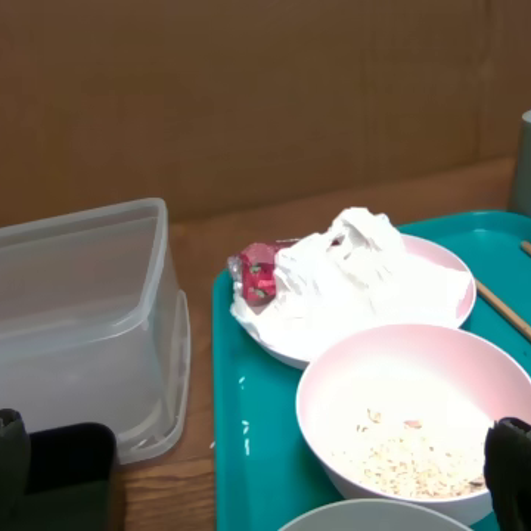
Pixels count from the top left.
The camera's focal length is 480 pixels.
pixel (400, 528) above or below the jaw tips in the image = below
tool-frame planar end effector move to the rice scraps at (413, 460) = 81mm right, then 128mm down
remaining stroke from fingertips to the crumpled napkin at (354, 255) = 281mm
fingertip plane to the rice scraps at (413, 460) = 108mm
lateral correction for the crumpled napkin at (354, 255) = right
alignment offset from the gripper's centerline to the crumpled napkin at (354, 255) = 77mm right, then 90mm down
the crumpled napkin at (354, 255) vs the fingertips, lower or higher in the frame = higher
